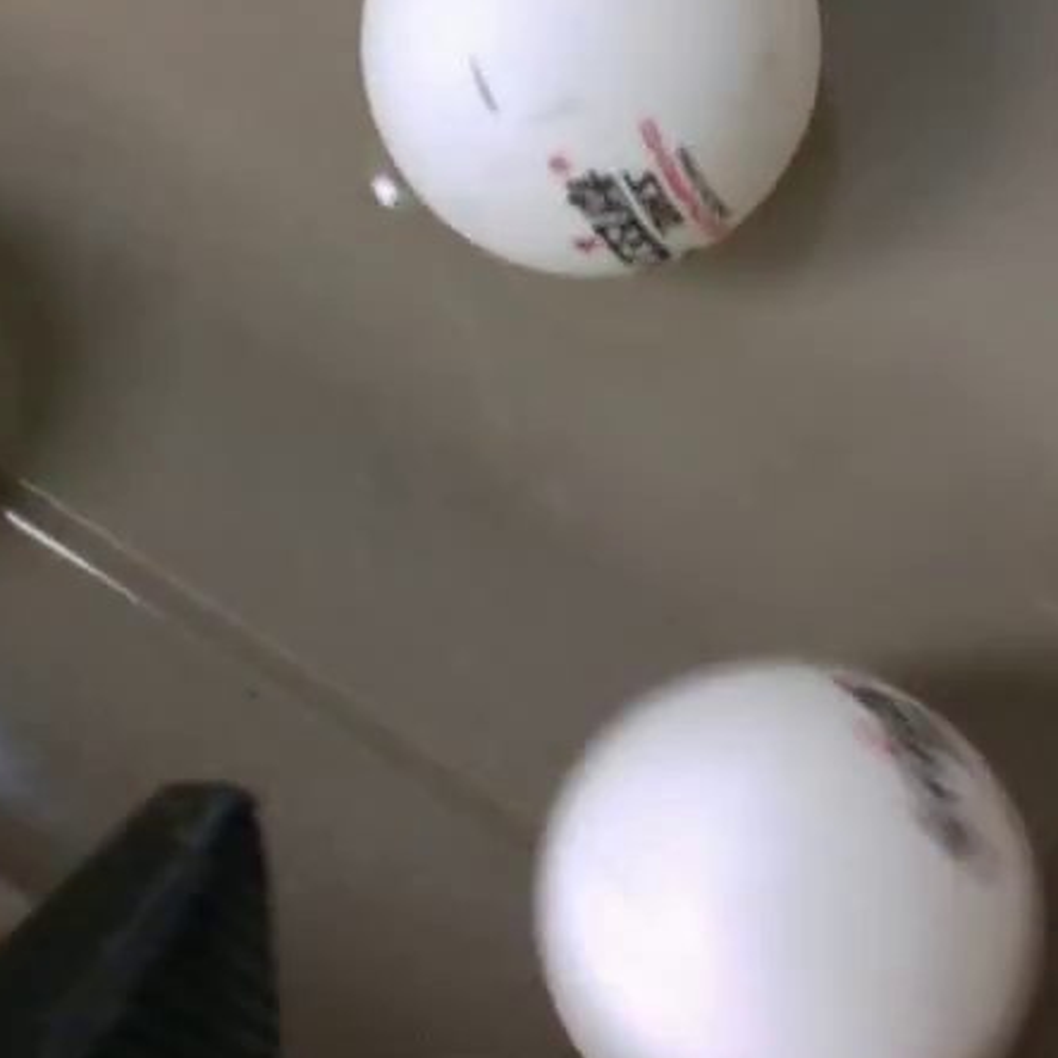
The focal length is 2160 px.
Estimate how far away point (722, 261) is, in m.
0.202
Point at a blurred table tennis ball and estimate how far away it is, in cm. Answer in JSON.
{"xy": [786, 913], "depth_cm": 15.5}
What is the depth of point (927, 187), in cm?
20.1
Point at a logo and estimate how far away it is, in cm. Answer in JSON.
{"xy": [624, 213], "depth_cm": 18.1}
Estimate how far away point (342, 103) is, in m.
0.208
